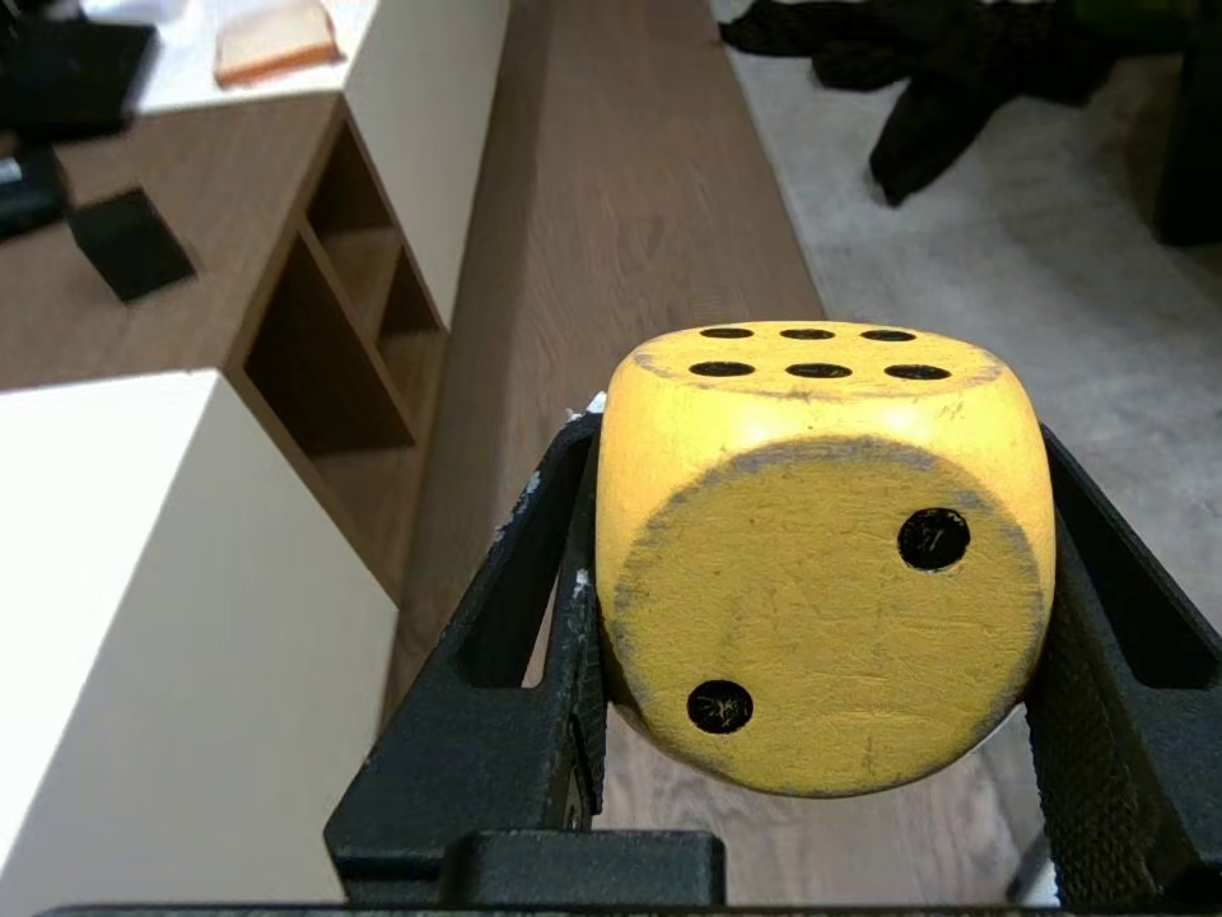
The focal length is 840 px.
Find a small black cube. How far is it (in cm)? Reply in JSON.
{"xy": [127, 243], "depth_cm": 51.1}
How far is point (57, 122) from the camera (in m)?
0.669
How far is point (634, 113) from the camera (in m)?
1.458
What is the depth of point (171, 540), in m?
0.437
